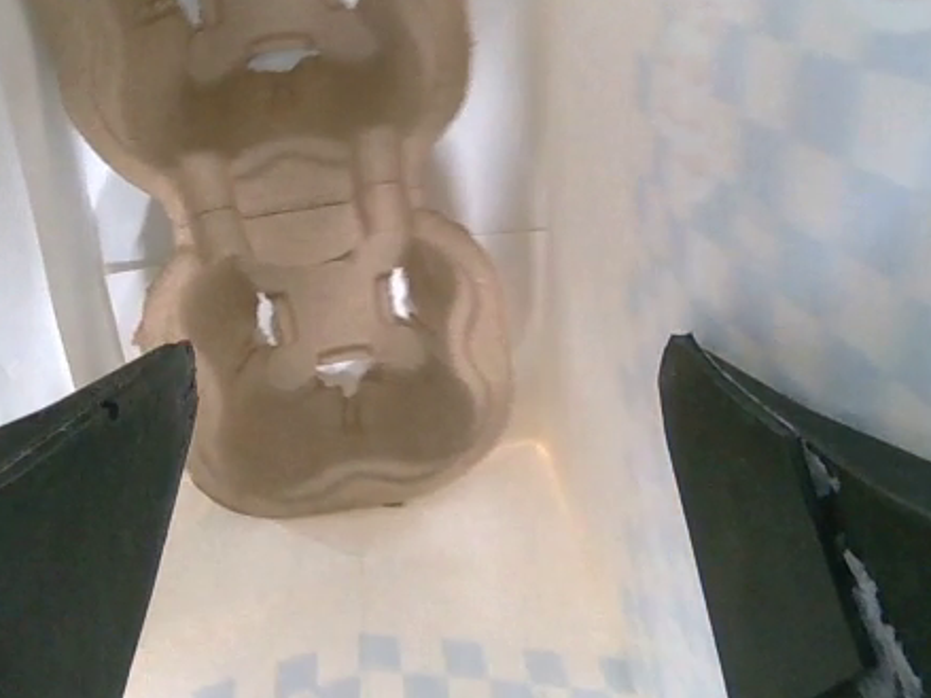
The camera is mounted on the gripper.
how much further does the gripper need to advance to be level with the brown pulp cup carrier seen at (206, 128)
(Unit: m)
0.095 m
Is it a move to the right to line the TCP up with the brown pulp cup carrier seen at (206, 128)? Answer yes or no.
no
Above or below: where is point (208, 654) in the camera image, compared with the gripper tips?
below
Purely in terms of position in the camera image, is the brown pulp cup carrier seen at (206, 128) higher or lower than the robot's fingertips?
higher
